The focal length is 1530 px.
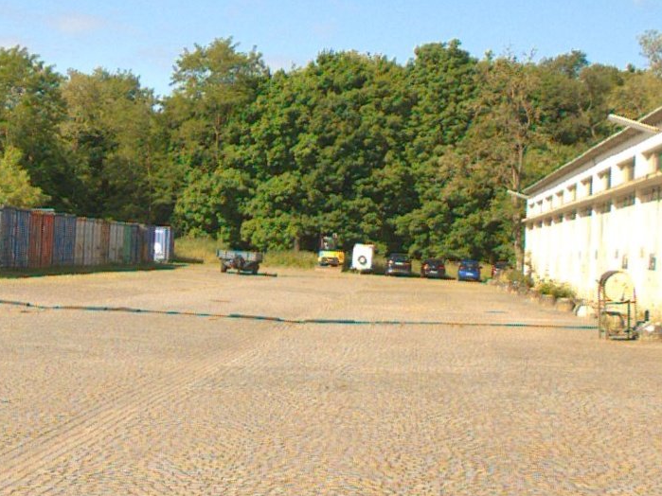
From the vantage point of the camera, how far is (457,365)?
73.3 ft

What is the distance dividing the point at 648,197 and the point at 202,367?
2918 cm

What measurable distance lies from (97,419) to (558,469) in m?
4.50

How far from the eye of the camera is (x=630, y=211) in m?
52.2

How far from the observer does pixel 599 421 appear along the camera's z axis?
15127 mm

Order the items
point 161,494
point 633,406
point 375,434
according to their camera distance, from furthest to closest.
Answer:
point 633,406, point 375,434, point 161,494

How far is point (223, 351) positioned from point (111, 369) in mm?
5287

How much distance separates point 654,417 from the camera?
15.6m

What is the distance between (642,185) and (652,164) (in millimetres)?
765

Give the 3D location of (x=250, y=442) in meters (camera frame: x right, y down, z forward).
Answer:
(-0.66, 1.53, 12.62)

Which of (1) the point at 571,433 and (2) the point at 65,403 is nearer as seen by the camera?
(1) the point at 571,433

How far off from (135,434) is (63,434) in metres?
0.62

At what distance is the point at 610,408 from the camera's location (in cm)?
1636

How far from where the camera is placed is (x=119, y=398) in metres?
15.8

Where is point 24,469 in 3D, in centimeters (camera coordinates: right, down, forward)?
(-216, 150, 1063)

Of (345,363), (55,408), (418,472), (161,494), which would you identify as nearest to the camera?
(161,494)

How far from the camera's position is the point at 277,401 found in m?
15.9

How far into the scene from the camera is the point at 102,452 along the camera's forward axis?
38.2 feet

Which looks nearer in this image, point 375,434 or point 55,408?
point 375,434

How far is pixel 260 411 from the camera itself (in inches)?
590

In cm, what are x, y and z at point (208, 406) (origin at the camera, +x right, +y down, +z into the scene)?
(-122, 151, 1522)

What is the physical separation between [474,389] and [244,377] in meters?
2.94

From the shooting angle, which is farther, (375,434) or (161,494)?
(375,434)
